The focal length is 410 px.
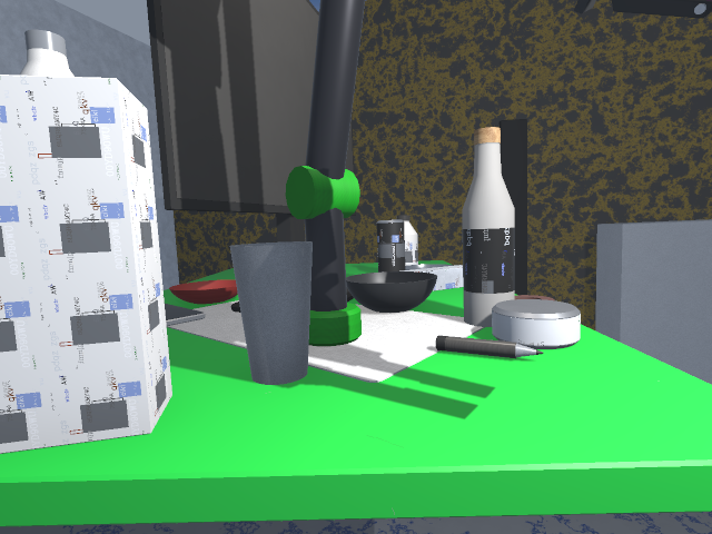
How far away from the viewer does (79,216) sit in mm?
244

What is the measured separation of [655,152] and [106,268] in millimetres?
2871

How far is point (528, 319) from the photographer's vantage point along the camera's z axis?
0.398 metres

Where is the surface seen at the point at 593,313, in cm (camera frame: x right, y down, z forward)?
(145.9, 28.4, 254.5)

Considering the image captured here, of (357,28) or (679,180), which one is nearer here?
(357,28)

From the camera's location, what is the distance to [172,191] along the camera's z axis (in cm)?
41.4

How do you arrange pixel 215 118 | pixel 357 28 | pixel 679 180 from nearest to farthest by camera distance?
pixel 357 28 → pixel 215 118 → pixel 679 180

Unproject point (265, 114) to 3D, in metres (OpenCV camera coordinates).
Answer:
(-0.129, -0.217, 0.589)

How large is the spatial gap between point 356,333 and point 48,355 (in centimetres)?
27.2

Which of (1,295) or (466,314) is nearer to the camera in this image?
(1,295)

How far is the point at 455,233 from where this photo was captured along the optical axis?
278.2 centimetres

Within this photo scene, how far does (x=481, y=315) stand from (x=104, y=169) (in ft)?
1.313

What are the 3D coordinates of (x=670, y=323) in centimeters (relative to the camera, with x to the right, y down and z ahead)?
(151.1, 27.0, 199.2)

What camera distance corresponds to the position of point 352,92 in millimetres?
414

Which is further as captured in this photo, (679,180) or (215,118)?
(679,180)

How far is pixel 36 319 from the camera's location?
0.244 m

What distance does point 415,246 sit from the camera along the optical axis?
943 mm

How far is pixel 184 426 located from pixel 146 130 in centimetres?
20.7

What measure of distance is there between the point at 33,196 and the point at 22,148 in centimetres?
2.7

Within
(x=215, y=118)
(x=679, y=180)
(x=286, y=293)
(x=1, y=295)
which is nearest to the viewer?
(x=1, y=295)

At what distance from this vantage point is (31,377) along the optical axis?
246 millimetres

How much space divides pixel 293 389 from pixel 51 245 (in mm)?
188

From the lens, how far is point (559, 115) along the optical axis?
249.5 cm
